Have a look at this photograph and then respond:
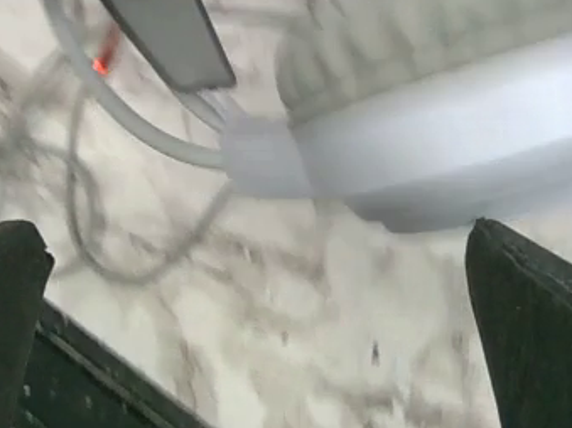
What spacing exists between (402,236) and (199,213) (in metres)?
0.125

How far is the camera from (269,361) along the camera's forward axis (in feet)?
1.458

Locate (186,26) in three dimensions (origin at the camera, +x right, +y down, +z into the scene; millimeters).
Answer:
(-37, -69, 263)

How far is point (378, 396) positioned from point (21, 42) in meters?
0.330

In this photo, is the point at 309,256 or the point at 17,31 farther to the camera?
the point at 17,31

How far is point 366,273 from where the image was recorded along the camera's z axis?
0.431 metres

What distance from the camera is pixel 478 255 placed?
0.140 metres

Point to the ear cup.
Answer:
[503,113]

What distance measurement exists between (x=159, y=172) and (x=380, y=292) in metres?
0.157

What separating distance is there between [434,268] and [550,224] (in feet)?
0.223

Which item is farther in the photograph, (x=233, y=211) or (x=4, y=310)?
(x=233, y=211)

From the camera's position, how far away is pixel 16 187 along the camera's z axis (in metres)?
0.491

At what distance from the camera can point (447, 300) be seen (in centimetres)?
41.9

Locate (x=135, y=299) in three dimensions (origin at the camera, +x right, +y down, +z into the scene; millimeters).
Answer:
(-94, 53, 467)

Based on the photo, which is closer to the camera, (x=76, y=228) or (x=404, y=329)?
(x=404, y=329)

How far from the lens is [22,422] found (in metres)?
0.484

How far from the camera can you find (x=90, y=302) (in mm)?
475

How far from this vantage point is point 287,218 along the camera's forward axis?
0.444m
